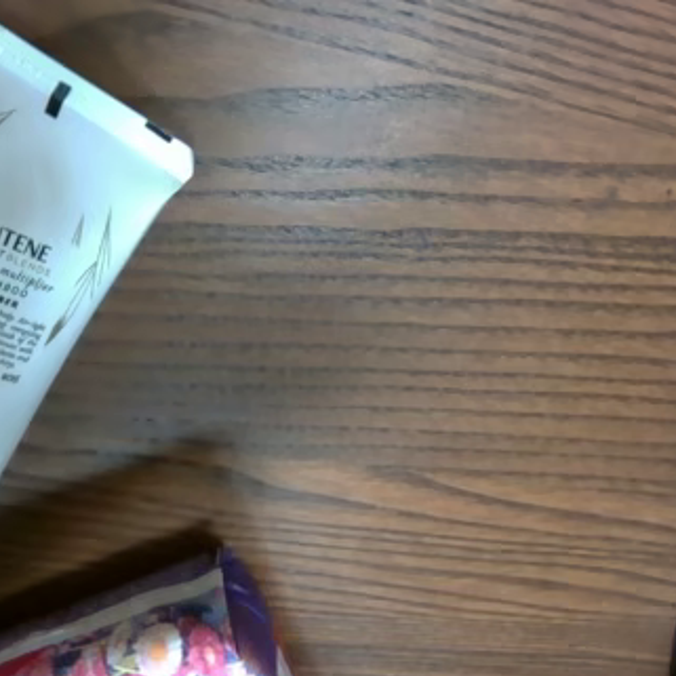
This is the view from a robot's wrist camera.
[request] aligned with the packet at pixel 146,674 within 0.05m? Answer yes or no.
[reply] No.
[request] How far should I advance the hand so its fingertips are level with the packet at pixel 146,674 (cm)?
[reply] 6cm.
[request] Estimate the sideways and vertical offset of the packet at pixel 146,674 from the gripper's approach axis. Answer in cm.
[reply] Left by 4cm and down by 8cm.
